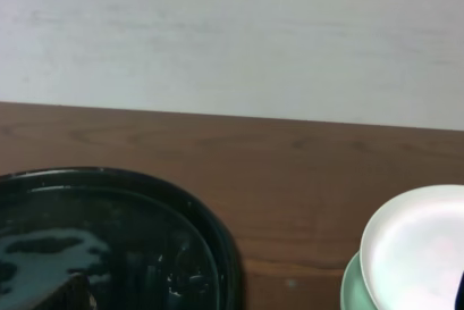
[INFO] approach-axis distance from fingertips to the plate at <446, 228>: 7.9 in
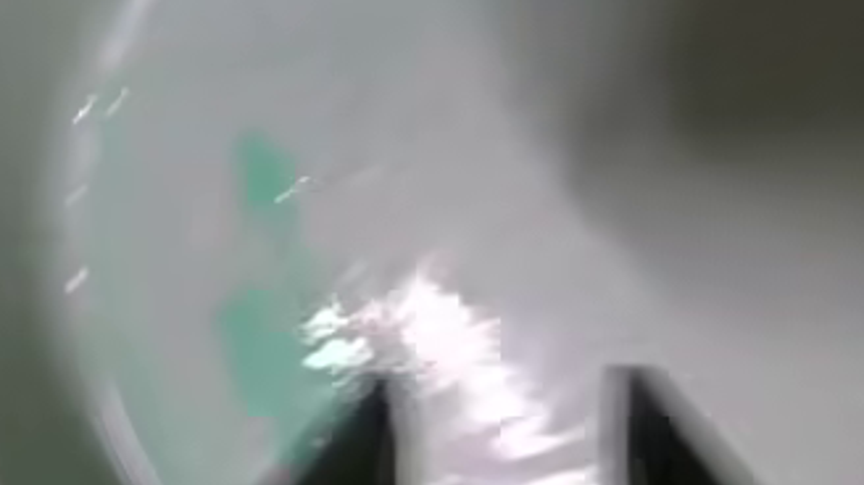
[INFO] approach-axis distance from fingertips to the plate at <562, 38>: 1.9 in
